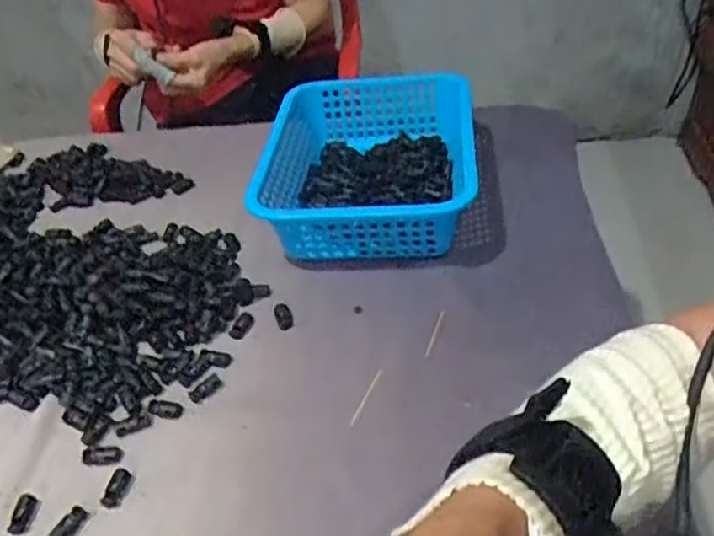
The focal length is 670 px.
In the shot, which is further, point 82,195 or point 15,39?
point 15,39

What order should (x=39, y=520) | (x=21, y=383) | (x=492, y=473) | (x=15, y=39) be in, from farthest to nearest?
(x=15, y=39) > (x=21, y=383) > (x=39, y=520) > (x=492, y=473)

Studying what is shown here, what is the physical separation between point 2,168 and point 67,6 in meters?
0.923

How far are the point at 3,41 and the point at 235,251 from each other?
1.447 metres

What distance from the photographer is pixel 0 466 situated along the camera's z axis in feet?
1.706

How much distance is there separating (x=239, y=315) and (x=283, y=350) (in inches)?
2.60

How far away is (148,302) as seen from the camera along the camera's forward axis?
2.032ft

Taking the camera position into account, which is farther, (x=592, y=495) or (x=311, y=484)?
(x=311, y=484)

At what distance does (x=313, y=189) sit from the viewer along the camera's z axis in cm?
74.5

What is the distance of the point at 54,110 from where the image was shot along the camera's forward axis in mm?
1868

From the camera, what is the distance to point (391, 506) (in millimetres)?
470

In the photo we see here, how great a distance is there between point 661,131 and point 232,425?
5.432ft

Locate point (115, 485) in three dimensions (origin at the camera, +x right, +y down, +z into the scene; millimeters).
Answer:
(-176, 159, 490)

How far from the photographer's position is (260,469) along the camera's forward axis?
1.630 feet

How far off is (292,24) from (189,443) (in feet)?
2.529

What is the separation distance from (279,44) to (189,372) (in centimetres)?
73.5

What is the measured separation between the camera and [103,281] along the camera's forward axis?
646 millimetres

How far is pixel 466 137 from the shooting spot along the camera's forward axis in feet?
2.243

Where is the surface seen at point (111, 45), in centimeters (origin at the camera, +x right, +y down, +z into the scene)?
(-36.4, -32.9, 99.5)

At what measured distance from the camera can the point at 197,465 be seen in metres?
0.505

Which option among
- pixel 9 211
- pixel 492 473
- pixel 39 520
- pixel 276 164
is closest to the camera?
pixel 492 473

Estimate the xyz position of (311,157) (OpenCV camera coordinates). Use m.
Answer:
(-0.054, -0.134, 0.811)

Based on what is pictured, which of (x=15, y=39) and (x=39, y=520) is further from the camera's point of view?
(x=15, y=39)
